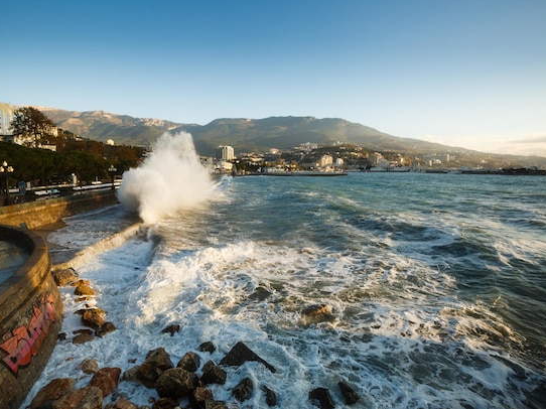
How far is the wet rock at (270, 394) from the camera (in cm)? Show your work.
Opposite edges: (264, 385), (270, 406)
Real span ≈ 34.4 cm
Span in the image = √((270 - 264)² + (406 - 385)²) = 22 px
Focal length ≈ 300 px
Depth = focal length · real span / span in the image = 300 · 34.4 / 22 = 469.1 cm
